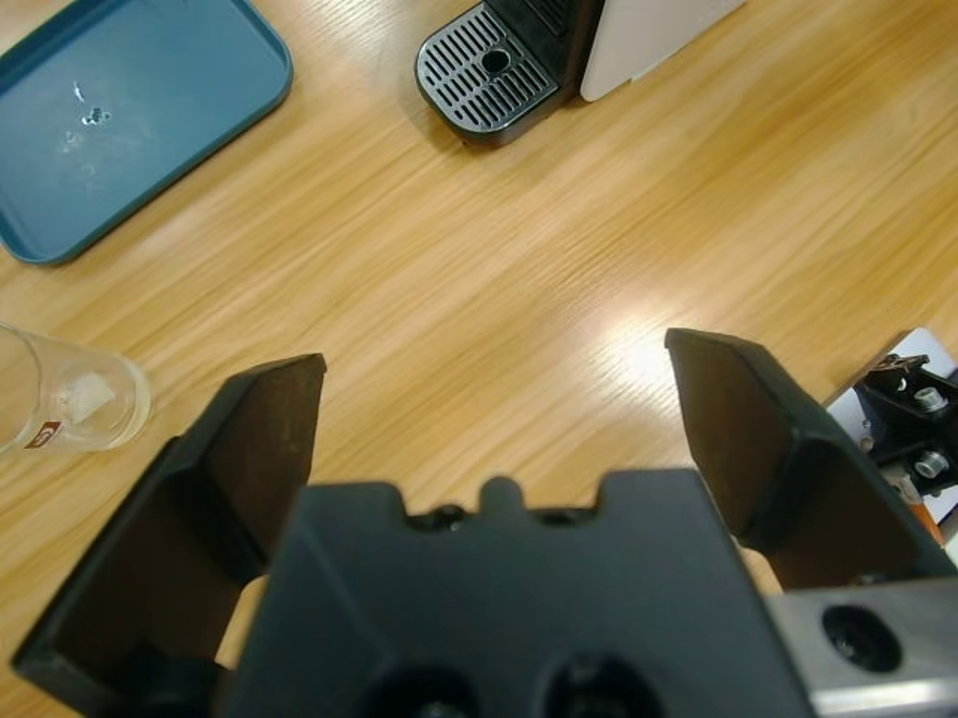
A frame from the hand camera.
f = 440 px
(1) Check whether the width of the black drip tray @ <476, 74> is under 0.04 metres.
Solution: No
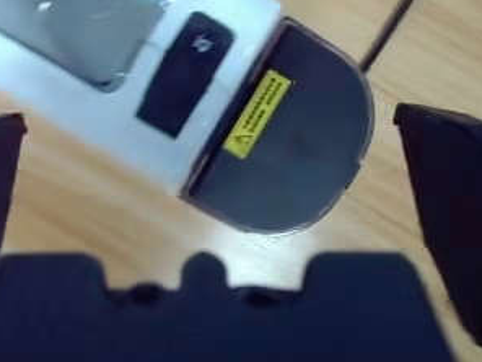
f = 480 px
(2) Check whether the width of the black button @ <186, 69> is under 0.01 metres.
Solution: No
